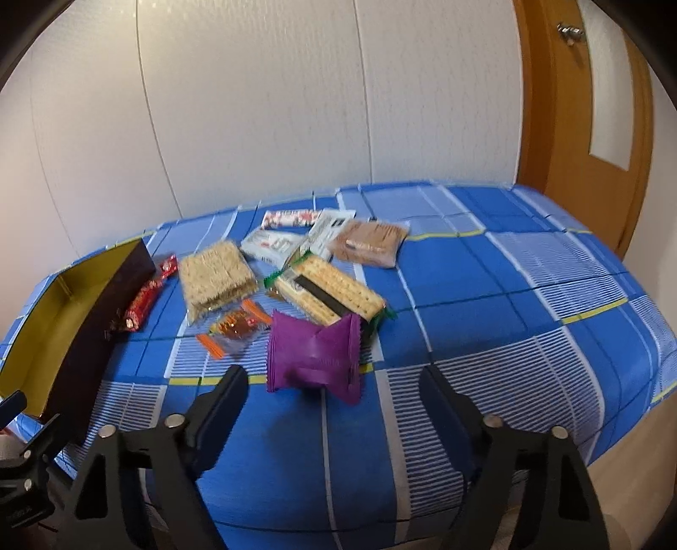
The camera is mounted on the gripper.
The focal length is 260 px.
Measured from the camera, the spot at pixel (452, 454) is 7 cm away.
Of the spot at pixel (377, 490) and the spot at pixel (445, 243), the one in front from the camera's view is the spot at pixel (377, 490).
The camera is separated from the spot at pixel (544, 198) by 36 cm.
The spot at pixel (375, 361) lies at roughly 17 cm from the camera.
Between the spot at pixel (312, 112) and the spot at pixel (418, 343), the one closer to the camera is the spot at pixel (418, 343).
